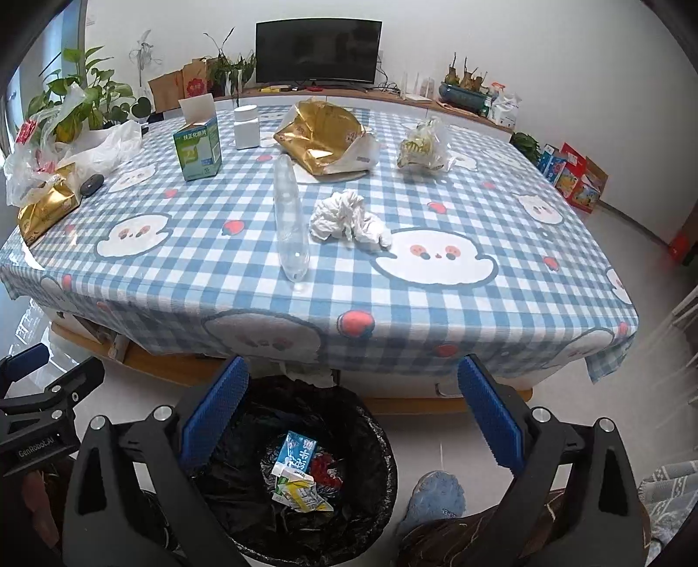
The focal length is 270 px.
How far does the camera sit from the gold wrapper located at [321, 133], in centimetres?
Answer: 34.9 centimetres.
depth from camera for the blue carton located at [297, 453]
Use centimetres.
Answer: 46.2 centimetres.
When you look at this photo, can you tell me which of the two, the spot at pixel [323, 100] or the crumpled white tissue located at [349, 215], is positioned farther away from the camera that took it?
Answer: The spot at pixel [323, 100].
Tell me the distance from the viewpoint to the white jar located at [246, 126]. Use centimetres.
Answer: 34.3 centimetres.
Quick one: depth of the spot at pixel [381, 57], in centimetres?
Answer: 120.1 centimetres.
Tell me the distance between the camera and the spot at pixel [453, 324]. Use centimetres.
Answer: 19.8 centimetres.
